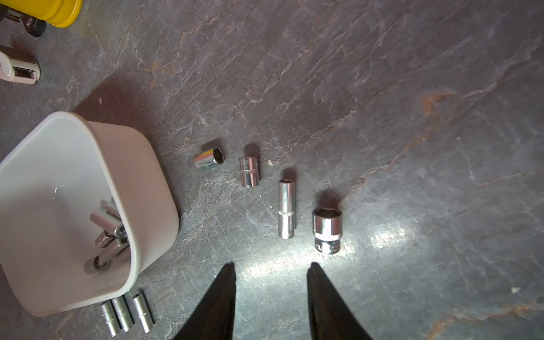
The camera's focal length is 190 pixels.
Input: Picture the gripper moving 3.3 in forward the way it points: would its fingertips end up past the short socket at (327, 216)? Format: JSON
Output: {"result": true}
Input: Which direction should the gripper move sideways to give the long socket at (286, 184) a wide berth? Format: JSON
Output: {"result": "left"}
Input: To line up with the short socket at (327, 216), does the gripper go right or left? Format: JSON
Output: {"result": "right"}
